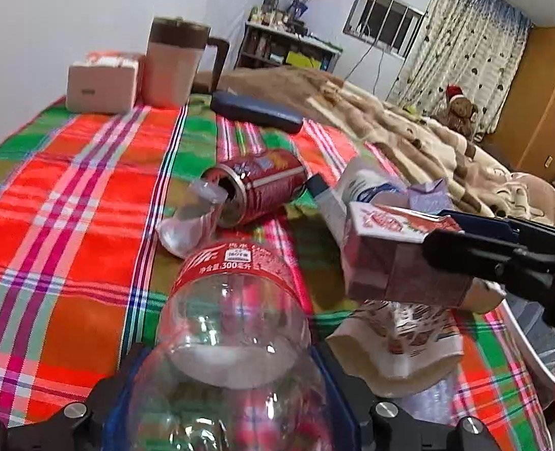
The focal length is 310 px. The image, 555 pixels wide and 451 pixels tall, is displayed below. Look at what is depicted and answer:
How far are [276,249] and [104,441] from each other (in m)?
0.193

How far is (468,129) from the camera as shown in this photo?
2236mm

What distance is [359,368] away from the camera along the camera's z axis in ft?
0.504

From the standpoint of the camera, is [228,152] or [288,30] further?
[288,30]

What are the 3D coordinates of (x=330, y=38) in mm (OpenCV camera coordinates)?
(510, -1632, 2369)

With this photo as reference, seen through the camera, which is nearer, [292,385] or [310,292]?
[292,385]

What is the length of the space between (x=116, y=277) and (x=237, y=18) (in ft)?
7.582

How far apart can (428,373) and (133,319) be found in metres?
0.162

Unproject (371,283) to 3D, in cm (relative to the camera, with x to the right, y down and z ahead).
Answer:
(4.7, 2.7, 14.8)

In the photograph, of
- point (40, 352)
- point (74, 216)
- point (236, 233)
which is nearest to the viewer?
point (40, 352)

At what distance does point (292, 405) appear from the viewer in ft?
0.254

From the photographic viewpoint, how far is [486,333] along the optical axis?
26.5 cm

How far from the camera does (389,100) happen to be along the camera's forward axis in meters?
2.469

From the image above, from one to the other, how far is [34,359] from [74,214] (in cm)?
11.5

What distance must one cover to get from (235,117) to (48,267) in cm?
36.2

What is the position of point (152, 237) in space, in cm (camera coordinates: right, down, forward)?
(-8.4, 0.7, 20.1)

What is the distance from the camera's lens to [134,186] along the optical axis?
237mm

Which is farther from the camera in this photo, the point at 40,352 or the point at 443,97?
the point at 443,97

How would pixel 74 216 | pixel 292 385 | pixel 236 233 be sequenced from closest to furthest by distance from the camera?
pixel 292 385 → pixel 74 216 → pixel 236 233

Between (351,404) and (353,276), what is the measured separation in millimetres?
78

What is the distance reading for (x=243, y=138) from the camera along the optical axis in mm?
397

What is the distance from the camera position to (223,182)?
22.2 cm

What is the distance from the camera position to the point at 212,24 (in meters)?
1.637
